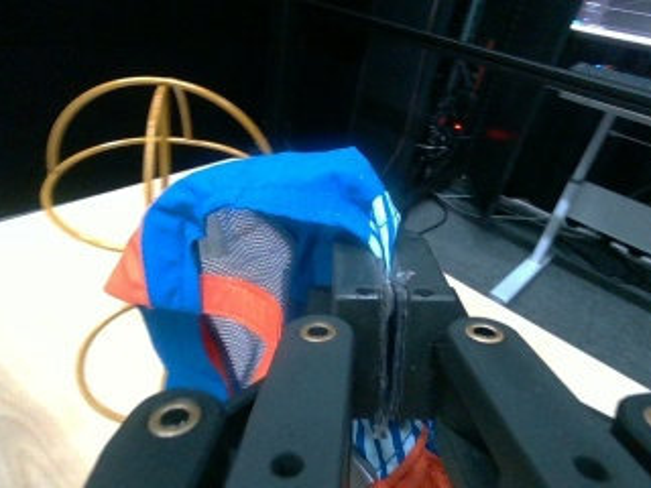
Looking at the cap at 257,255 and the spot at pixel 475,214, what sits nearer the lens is the cap at 257,255.
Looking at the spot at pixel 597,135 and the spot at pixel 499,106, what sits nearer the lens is the spot at pixel 597,135.
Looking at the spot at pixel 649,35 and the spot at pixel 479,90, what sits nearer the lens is the spot at pixel 649,35.
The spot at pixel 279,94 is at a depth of 5.1 feet.
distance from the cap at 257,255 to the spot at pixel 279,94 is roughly 5.1 feet
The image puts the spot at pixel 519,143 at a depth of 5.1 feet.
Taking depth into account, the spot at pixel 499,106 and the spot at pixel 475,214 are 1.6 feet apart.
